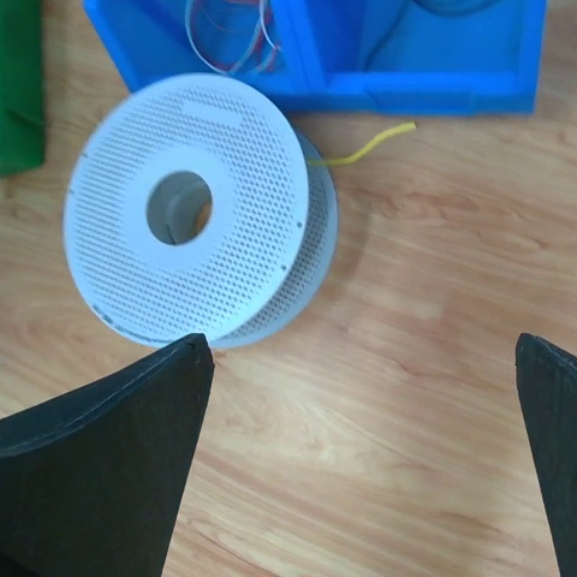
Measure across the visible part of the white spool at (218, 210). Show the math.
Physical span ≈ 20.8 cm
Opposite edges: (65, 210), (337, 210)
Span in the image = 337 − 65 = 272 px
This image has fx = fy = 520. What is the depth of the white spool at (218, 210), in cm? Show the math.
Distance from the camera = focal length × physical span ÷ span in the image = 520 × 20.8 ÷ 272 = 39.8 cm
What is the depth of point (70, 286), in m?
0.466
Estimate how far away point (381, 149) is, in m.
0.403
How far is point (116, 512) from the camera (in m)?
0.093
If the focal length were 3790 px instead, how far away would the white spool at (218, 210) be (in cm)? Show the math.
Distance from the camera = focal length × physical span ÷ span in the image = 3790 × 20.8 ÷ 272 = 289.8 cm
